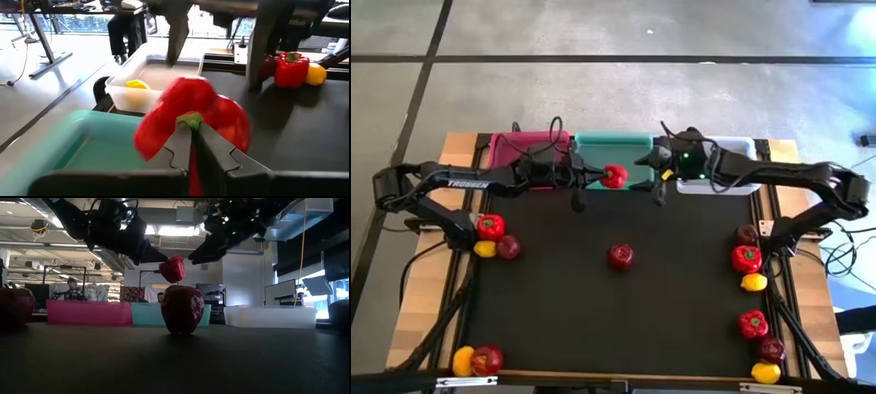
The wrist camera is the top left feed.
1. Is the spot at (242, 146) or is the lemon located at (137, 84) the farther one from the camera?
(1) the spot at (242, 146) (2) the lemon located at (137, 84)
(2) the lemon located at (137, 84)
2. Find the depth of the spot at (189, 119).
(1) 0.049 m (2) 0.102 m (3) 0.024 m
(2) 0.102 m
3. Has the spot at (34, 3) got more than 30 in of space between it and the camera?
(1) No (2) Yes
(2) Yes
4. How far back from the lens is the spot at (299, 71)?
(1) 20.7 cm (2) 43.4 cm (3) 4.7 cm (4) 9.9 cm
(2) 43.4 cm
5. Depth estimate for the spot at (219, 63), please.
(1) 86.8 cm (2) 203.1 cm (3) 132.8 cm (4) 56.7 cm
(4) 56.7 cm
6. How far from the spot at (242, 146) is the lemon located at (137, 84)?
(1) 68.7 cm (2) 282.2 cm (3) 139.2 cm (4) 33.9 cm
(4) 33.9 cm
